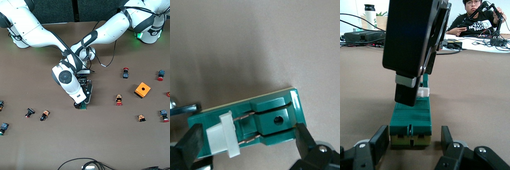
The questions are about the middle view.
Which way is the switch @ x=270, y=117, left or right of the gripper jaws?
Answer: right
